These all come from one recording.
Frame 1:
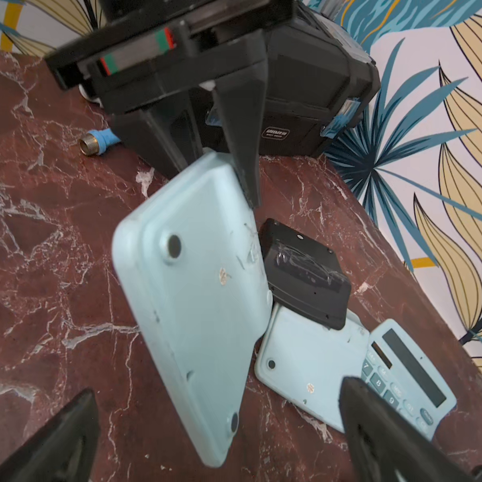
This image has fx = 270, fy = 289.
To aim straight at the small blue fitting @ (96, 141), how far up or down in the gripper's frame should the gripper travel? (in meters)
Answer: 0.037 metres up.
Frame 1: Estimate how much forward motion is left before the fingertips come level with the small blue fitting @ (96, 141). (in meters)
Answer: Around 0.281 metres.
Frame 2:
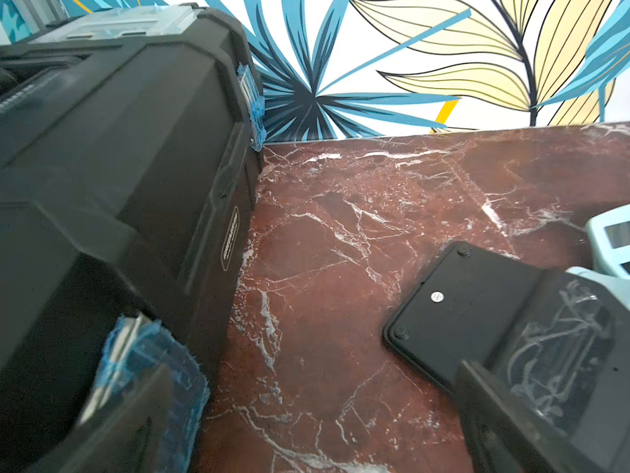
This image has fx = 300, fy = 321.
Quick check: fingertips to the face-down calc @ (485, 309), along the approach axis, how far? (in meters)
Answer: Around 0.104 metres.
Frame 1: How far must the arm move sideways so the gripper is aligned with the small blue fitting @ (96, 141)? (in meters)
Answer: 0.154 metres left.
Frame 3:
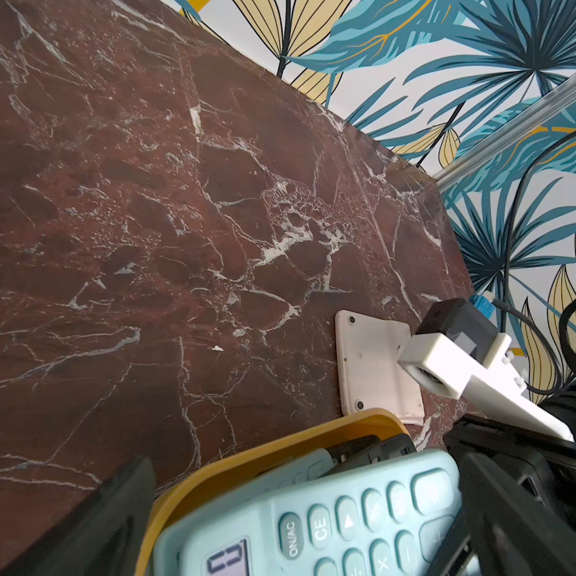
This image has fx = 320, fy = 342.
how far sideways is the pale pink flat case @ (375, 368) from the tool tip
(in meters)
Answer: 0.081 metres right.
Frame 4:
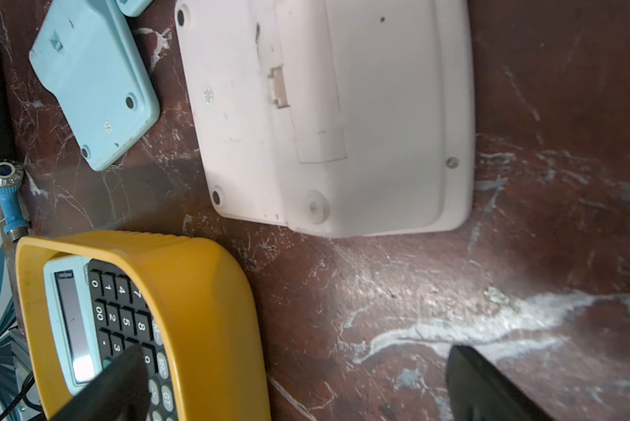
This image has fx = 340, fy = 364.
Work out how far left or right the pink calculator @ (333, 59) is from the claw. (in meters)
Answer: 0.012 metres right.
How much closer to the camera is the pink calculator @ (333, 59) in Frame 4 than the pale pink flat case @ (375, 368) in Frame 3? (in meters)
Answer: 0.265 metres.
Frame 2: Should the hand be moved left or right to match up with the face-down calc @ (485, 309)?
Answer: Right.
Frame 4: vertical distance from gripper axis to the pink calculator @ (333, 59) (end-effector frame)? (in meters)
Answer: 0.069 metres up.
